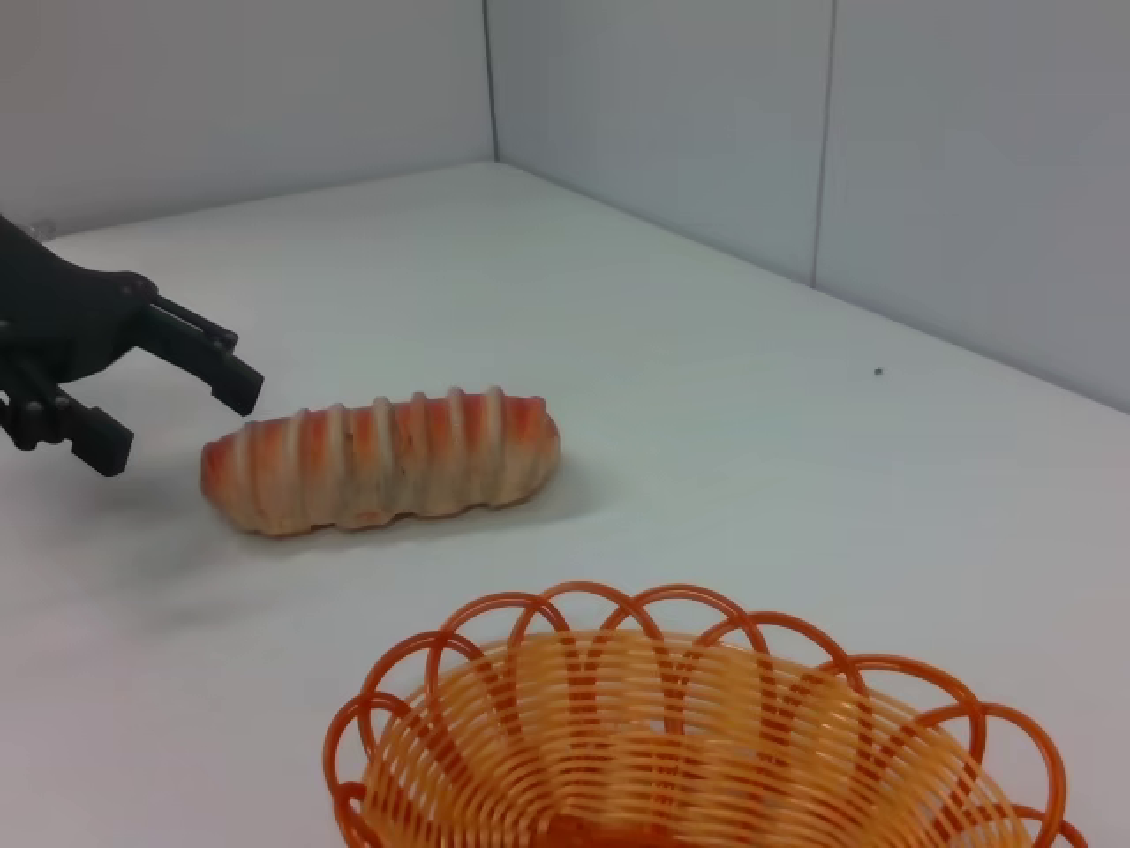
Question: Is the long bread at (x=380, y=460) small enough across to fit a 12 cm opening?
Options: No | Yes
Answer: Yes

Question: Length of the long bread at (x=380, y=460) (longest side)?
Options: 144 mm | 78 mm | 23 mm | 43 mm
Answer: 144 mm

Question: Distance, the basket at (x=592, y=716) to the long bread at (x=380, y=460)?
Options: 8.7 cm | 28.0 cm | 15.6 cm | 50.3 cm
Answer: 15.6 cm

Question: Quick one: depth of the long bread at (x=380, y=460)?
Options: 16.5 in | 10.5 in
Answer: 16.5 in

